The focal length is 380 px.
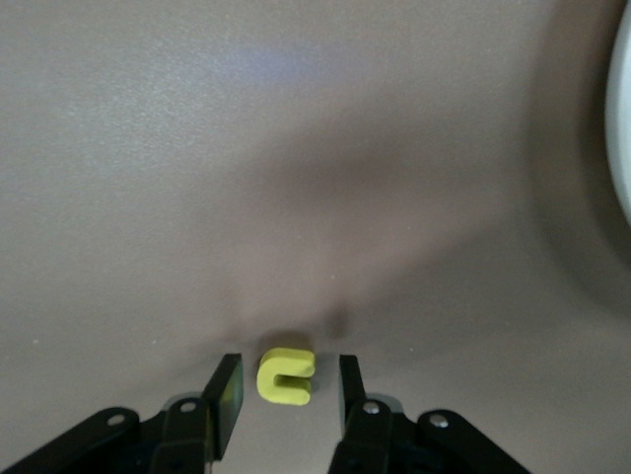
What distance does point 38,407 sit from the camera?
174 mm

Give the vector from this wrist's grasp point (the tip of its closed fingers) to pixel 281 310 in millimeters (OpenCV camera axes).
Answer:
(-5, -29, 0)

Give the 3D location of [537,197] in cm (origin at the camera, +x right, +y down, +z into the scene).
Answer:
(8.8, -1.7, 15.1)

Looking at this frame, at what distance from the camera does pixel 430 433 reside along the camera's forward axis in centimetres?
10.4

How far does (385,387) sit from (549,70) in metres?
0.145

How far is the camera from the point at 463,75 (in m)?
0.140

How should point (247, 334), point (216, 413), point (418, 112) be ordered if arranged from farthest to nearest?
point (247, 334)
point (418, 112)
point (216, 413)

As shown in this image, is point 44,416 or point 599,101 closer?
point 599,101

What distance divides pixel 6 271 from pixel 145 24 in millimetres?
115

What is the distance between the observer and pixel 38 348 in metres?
0.167

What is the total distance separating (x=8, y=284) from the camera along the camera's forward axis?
0.522ft

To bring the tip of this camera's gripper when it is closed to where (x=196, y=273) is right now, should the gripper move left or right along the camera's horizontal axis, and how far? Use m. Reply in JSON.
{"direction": "left", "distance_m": 0.040}

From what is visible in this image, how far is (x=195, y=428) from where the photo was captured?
0.351ft

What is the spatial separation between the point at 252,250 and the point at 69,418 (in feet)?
0.396

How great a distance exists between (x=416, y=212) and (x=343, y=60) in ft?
0.210

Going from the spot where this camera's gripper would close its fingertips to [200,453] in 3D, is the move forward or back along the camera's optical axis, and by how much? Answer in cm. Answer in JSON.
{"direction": "back", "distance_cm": 7.4}

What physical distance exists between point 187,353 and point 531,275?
0.152 m

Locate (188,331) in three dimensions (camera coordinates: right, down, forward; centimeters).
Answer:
(-5.6, 4.0, 16.6)

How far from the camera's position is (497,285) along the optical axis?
0.530 feet

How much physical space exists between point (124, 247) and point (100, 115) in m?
0.052

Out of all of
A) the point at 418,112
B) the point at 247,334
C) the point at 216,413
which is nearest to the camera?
the point at 216,413

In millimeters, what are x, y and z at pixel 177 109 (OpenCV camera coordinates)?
(-52, -48, 142)

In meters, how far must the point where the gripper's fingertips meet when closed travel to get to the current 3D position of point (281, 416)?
0.028

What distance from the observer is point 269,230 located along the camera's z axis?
0.155 m

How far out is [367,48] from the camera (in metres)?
0.138

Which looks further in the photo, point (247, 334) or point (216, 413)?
point (247, 334)

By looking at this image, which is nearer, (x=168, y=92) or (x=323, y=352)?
(x=168, y=92)
